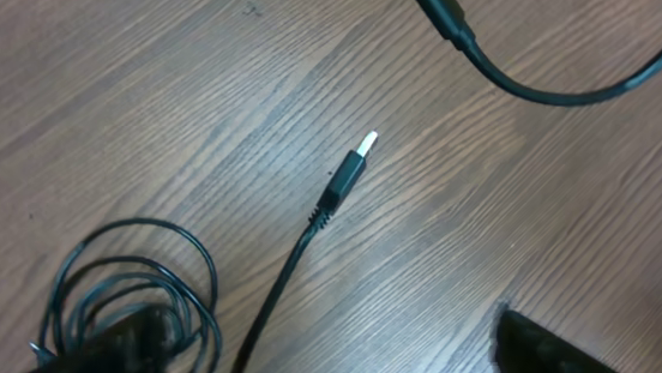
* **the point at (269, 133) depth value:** 36 centimeters
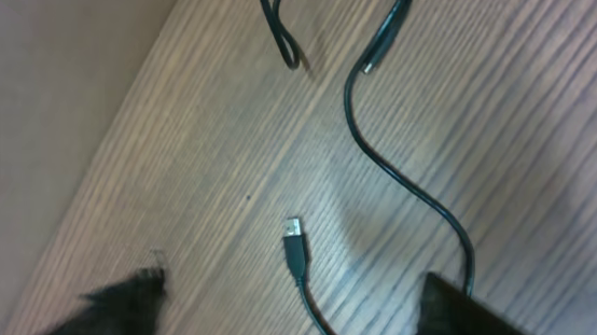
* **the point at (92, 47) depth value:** 27 centimeters
